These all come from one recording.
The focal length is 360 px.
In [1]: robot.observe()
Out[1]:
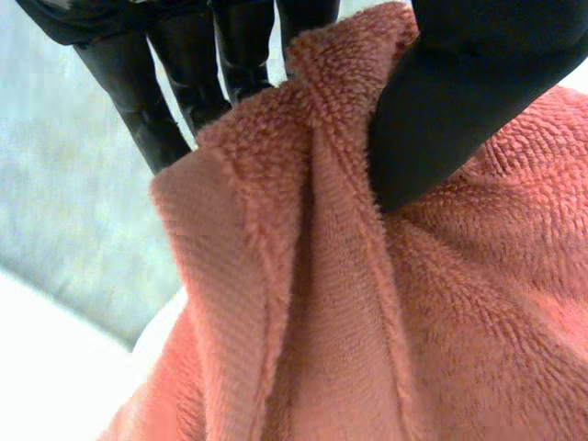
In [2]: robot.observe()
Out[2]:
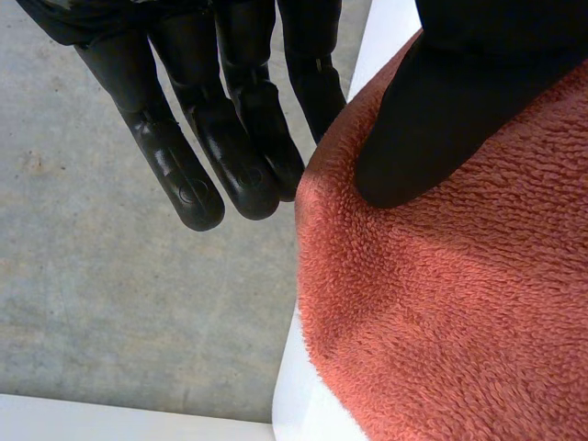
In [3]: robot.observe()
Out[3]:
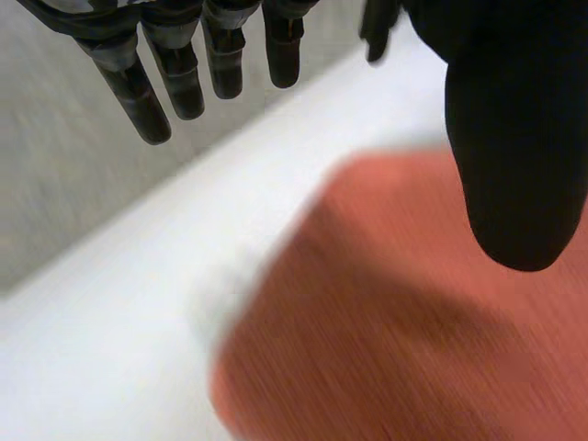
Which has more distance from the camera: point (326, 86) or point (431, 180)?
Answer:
Point (326, 86)
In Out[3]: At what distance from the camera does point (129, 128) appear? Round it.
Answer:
60 cm
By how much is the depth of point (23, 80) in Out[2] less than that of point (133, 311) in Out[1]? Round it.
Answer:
10 cm
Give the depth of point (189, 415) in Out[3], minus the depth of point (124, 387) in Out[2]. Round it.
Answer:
-32 cm
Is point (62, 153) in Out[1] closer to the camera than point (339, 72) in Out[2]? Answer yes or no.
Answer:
Yes
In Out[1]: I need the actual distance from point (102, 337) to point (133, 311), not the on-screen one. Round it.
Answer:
6 cm
